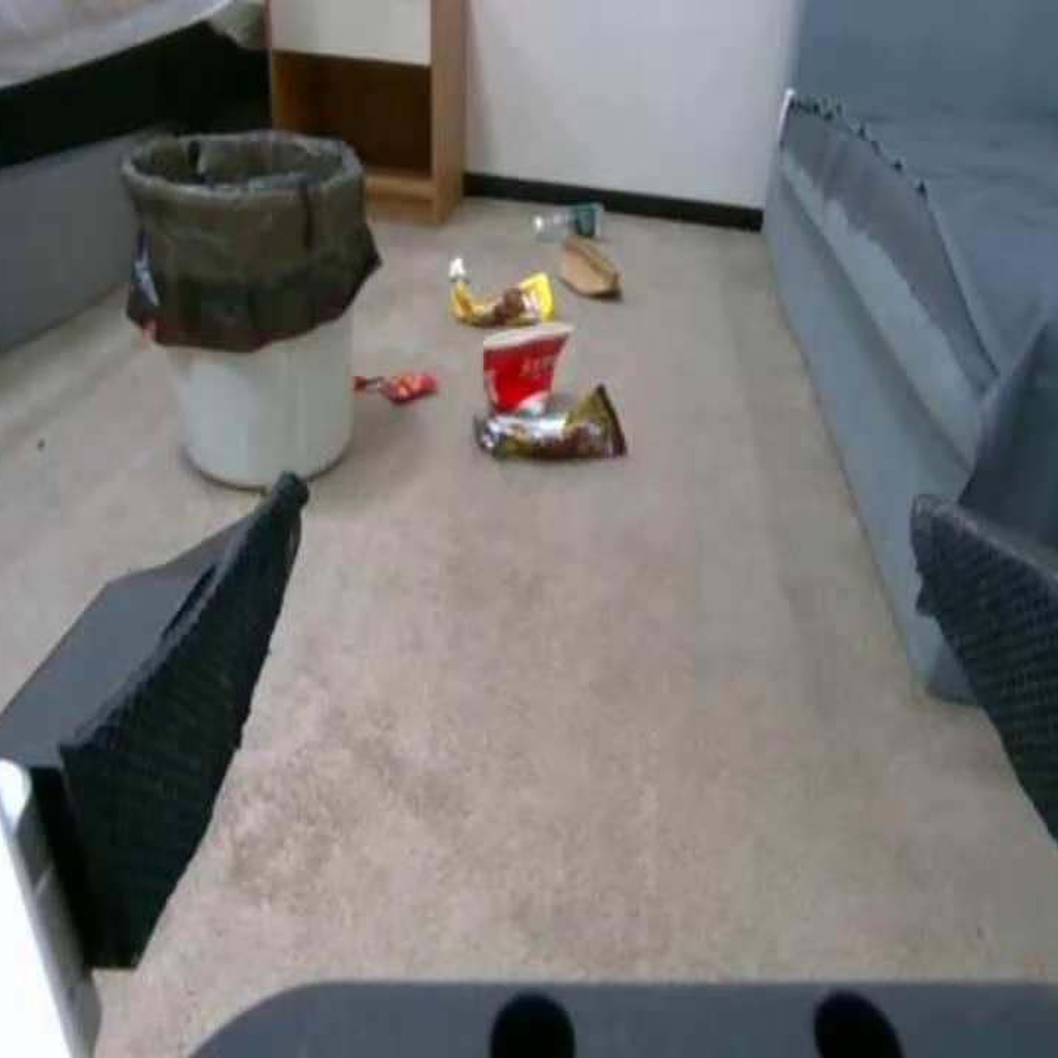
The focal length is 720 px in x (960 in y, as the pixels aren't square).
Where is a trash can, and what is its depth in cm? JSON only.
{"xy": [257, 254], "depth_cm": 72.3}
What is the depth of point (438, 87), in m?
1.65
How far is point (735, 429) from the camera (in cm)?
105.2
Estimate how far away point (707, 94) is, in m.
1.84
